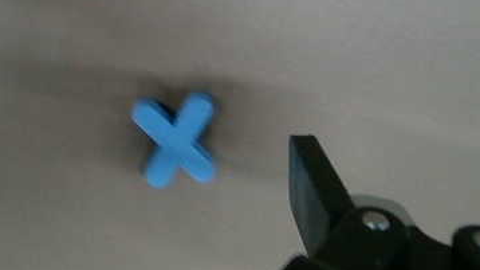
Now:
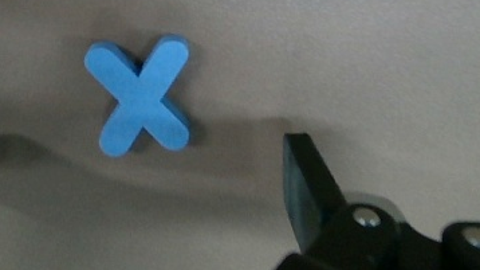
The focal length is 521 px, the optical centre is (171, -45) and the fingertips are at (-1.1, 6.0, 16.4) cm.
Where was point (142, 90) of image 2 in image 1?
[177, 136]
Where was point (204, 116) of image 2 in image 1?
[227, 153]
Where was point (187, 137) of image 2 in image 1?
[213, 171]
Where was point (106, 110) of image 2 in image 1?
[148, 150]
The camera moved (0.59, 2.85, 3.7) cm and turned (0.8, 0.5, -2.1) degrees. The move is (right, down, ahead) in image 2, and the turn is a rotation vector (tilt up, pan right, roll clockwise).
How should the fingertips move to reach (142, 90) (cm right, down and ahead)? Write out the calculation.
Same point in image 1: (177, 136)
Lens distortion: small
With the camera's turn undone = (177, 136) rotated by (-0.8, -0.5, 2.1) degrees = (166, 144)
Disparity in y = 144 - 90 = 54 px
Pixels from centre = 144 - (-45) = 189 px
Depth = (focal length * move down - pixels from centre * move ahead) / disparity = (521 * 2.85 - 189 * 3.7) / 54 = (1484.85 - 699.3) / 54 = 785.55 / 54 = 14.5 cm
Right of the camera = (x - centre x) * depth / focal length = (142 - 171) * 14.5 / 521 = -0.8 cm
Down from the camera = (y - centre y) * depth / focal length = (90 - (-45)) * 14.5 / 521 = 3.8 cm
From the fingertips = (right, down, depth) - fingertips = (-0.8, 3.8, 14.5) - (-1.1, 6.0, 16.4) = (0.3, -2.2, -1.9) cm
Between the fingers? no
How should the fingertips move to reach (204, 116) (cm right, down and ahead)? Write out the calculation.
Same point in image 1: (227, 153)
Lens distortion: small
With the camera's turn undone = (227, 153) rotated by (-0.8, -0.5, 2.1) degrees = (215, 163)
Disparity in y = 163 - 116 = 47 px
Pixels from centre = 163 - (-45) = 208 px
Depth = (focal length * move down - pixels from centre * move ahead) / disparity = (521 * 2.85 - 208 * 3.7) / 47 = (1484.85 - 769.6) / 47 = 715.25 / 47 = 15.2 cm
Right of the camera = (x - centre x) * depth / focal length = (204 - 171) * 15.2 / 521 = 1.0 cm
Down from the camera = (y - centre y) * depth / focal length = (116 - (-45)) * 15.2 / 521 = 4.7 cm
From the fingertips = (right, down, depth) - fingertips = (1.0, 4.7, 15.2) - (-1.1, 6.0, 16.4) = (2.1, -1.3, -1.2) cm
Between the fingers? maybe
